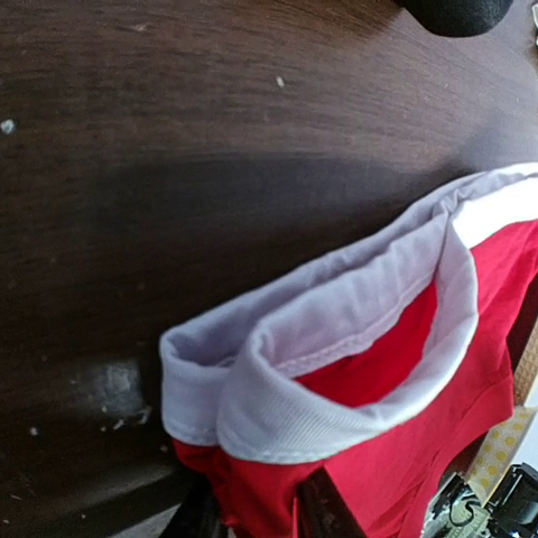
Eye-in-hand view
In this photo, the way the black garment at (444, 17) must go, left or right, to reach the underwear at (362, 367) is left.
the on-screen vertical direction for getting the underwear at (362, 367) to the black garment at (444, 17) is up
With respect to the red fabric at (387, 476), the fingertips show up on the left side of the frame.
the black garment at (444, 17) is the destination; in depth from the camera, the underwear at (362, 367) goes closer
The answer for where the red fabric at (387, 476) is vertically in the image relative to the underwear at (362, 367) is down.
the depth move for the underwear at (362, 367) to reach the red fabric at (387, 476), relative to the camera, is farther
